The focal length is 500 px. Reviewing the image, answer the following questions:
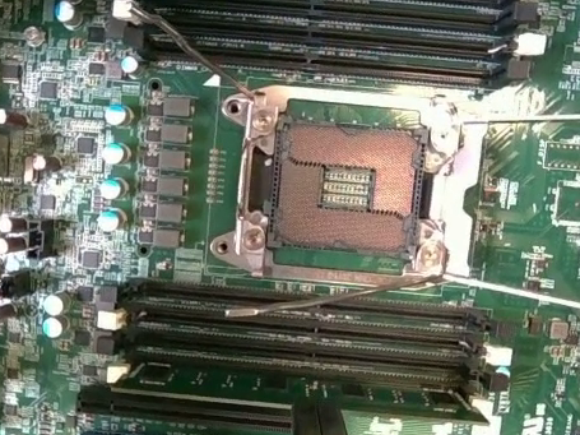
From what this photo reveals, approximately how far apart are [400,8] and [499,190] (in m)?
0.082

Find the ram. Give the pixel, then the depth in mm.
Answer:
(247,385), 188 mm

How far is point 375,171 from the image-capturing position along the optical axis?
0.201 meters

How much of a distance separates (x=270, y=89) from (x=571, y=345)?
0.161m

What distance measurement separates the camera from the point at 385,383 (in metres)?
0.205

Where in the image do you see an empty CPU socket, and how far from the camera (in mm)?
[344, 189], 203 mm

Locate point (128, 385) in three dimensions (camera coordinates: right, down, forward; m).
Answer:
(-0.058, 0.061, 0.177)

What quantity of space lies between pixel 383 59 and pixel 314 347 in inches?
4.65

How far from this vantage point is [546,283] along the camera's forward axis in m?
0.206

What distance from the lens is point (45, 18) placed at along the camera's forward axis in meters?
0.198

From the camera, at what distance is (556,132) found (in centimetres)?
20.2

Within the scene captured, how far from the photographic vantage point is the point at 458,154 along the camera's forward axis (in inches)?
7.76

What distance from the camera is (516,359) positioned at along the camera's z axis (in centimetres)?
20.8

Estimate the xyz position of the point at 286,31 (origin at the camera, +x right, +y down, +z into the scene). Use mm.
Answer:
(-2, -72, 196)

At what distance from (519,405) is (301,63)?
0.166 meters

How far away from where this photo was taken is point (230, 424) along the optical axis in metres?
0.208
